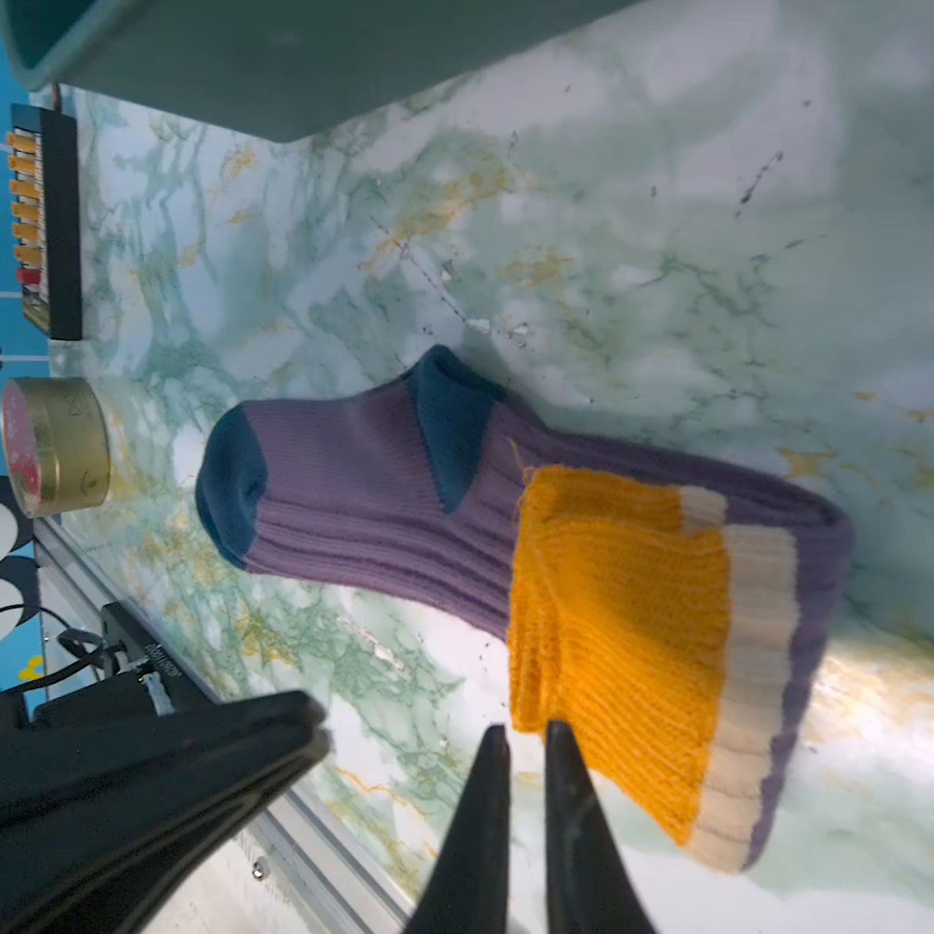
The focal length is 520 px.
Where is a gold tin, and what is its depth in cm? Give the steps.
Pixel: (53, 426)
Edges: (43, 378), (67, 509)
Size in the image = sqrt((67 - 43)^2 + (509 - 378)^2) = 133 px
Real size ≈ 9.2 cm
Distance = focal length * real size / size in the image = 520 * 9.2 / 133 = 36.0 cm
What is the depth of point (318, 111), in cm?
18.3
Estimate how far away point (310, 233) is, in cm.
22.1
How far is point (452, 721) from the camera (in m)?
0.204
